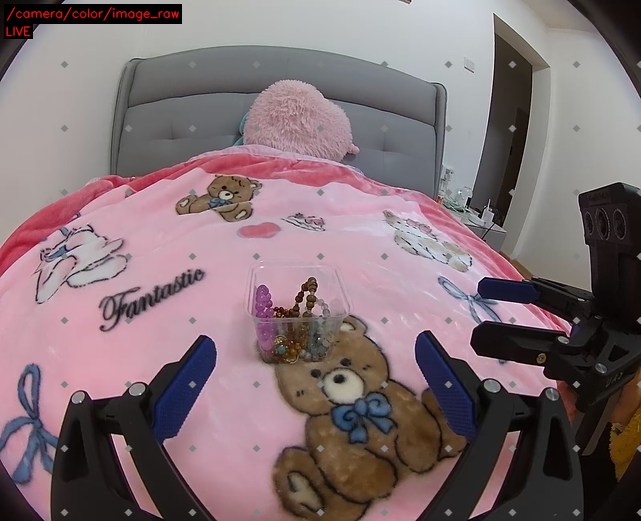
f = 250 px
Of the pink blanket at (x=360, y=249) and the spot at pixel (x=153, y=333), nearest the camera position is the spot at pixel (x=153, y=333).
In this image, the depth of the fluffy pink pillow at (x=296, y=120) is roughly 71.6 cm.
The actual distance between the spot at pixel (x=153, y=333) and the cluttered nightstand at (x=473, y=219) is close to 133.3 cm.
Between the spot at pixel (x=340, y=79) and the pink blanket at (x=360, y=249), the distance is 85.0 cm.
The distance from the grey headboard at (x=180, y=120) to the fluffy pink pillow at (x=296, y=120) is 49.1 cm.
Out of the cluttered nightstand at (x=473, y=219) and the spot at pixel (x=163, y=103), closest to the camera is the spot at pixel (x=163, y=103).
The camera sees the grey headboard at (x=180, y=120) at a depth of 74.3 cm.
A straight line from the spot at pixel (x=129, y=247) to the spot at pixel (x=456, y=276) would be 59.0 cm long.
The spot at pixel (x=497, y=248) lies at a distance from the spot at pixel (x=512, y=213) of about 110.4 cm.
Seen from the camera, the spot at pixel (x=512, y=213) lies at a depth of 173.9 cm.
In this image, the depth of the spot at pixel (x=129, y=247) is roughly 31.8 cm.
